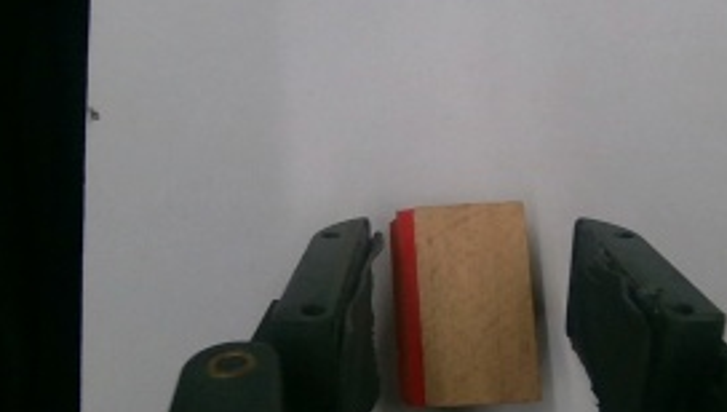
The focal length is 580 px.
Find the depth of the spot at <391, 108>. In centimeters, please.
The depth is 12.6 cm.
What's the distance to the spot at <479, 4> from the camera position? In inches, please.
That's 5.1 in.
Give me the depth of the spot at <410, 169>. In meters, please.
About 0.123 m.
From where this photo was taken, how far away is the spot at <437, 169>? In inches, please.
4.8 in.
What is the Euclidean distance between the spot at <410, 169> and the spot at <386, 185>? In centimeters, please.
Just about 0.6 cm.
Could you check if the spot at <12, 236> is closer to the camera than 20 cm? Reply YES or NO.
YES.
